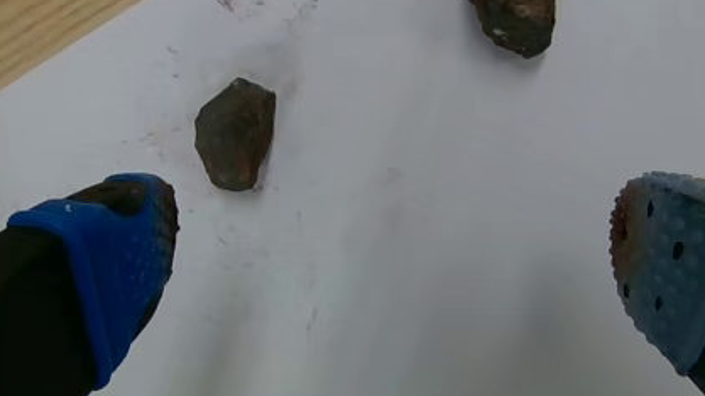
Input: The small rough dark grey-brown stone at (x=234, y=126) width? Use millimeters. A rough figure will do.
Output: The small rough dark grey-brown stone at (x=234, y=126) is approximately 20 millimeters in width.
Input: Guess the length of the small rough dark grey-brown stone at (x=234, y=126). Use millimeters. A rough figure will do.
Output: The longest visible dimension of the small rough dark grey-brown stone at (x=234, y=126) is 28 millimeters.
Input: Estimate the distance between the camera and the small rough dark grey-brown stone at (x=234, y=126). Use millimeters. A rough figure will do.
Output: Seen from the camera, the small rough dark grey-brown stone at (x=234, y=126) lies at a depth of 166 millimeters.
